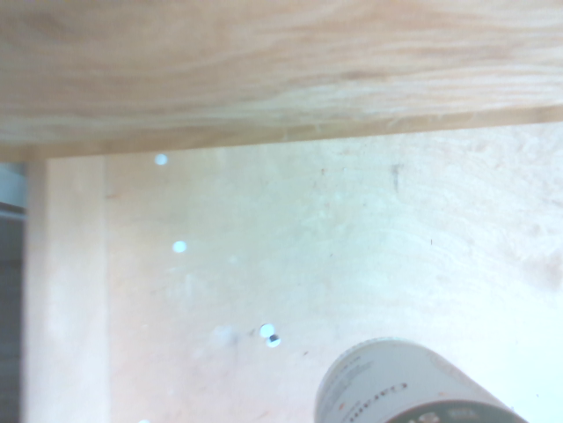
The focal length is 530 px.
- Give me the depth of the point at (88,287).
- Its depth is about 12.7 in.
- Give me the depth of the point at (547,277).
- Its depth is about 14.1 in.
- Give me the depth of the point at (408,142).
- Its depth is about 14.6 in.
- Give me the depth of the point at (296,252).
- Its depth is about 14.2 in.
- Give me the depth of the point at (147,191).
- Its depth is about 14.2 in.
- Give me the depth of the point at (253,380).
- Its depth is about 13.6 in.
